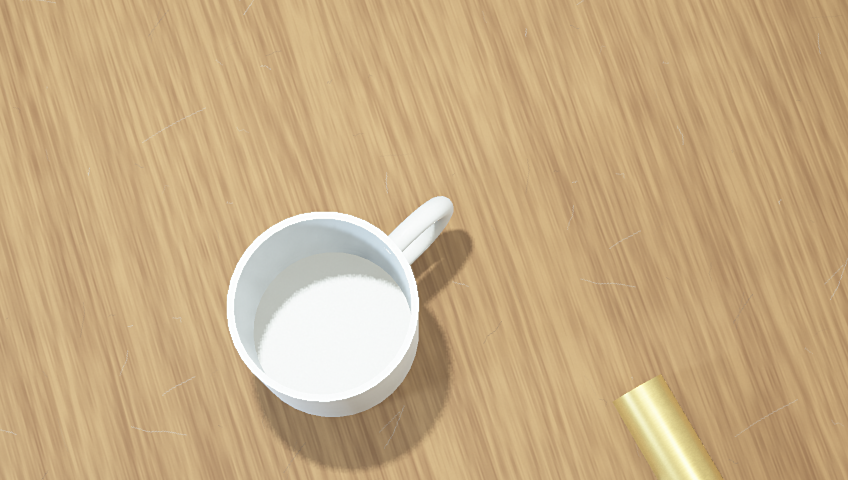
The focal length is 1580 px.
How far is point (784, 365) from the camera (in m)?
0.767
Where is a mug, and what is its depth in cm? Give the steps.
Location: (332, 307)
Edges: (298, 409), (350, 215)
Apparent size = sqrt((350 - 298)**2 + (409 - 215)**2) = 201 px
Physical size ~ 9.2 cm
Distance = focal length * physical size / apparent size = 1580 * 9.2 / 201 = 72.3 cm
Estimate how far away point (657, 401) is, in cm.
73.7
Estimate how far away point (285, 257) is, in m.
0.749
